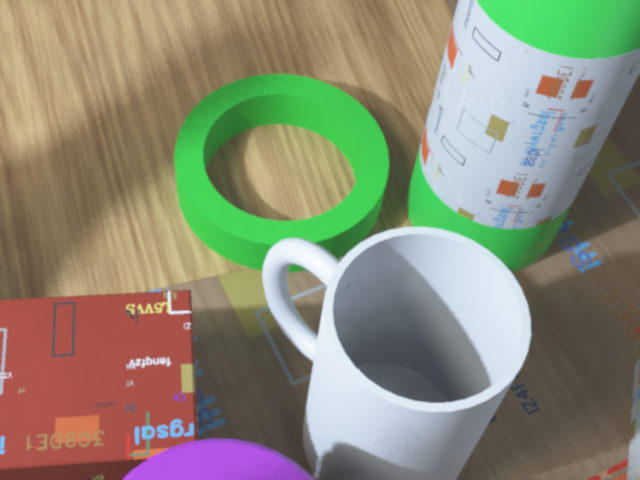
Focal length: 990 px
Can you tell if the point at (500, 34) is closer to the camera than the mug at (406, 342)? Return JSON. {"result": true}
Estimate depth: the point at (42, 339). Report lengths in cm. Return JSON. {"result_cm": 36.2}
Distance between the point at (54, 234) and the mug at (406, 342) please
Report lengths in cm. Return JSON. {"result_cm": 17.5}
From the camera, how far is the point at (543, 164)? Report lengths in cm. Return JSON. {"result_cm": 40.3}
